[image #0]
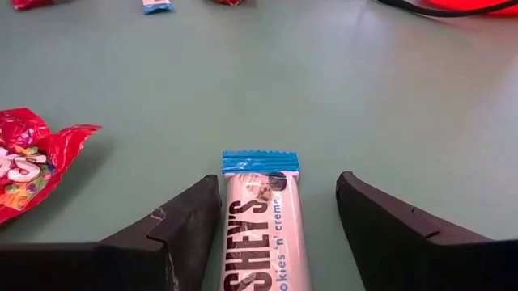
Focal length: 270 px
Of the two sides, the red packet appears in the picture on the left.
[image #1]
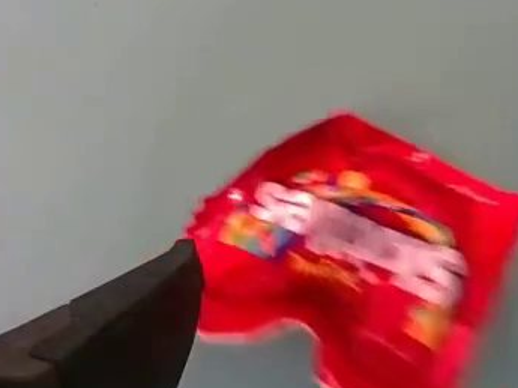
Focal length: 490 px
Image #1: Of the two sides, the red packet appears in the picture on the right.
